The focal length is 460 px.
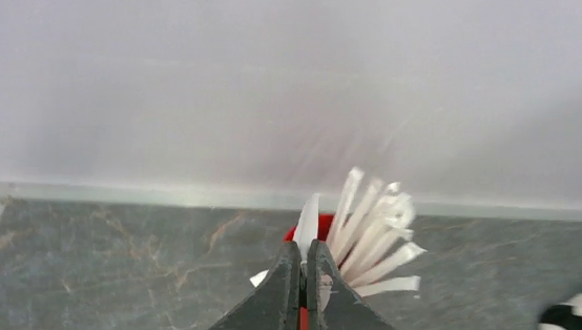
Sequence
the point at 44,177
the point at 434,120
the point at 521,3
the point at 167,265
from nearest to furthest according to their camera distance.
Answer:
1. the point at 521,3
2. the point at 434,120
3. the point at 167,265
4. the point at 44,177

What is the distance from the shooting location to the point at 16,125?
1.808 ft

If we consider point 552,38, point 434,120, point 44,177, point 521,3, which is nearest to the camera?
point 521,3

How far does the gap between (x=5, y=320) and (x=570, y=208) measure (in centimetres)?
81.1

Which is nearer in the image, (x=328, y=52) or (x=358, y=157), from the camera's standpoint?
(x=328, y=52)

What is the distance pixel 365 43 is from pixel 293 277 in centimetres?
38.1

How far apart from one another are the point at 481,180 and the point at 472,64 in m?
0.234

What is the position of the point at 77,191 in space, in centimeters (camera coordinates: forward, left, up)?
(64.2, 29.7, -3.8)

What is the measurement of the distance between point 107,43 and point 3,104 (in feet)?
0.544

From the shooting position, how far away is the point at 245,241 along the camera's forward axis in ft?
2.041

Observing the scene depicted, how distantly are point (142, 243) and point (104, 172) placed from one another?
0.366 ft

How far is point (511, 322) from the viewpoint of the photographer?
0.589m

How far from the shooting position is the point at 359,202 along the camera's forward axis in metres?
0.470

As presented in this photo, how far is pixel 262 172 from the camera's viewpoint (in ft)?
2.081

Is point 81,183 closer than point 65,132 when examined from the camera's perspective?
No

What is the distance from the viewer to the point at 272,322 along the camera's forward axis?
8.1cm

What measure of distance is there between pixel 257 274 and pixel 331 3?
34.9 cm

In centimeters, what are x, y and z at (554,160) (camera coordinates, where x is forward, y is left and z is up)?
(60.9, -36.3, 0.7)

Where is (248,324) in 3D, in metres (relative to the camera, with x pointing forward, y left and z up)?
(0.080, 0.008, -0.029)

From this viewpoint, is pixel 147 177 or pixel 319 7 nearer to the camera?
pixel 319 7

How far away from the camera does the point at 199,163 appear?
0.616m

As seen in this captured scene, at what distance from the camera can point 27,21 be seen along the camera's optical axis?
1.424ft

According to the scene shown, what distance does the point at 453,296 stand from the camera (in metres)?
0.603
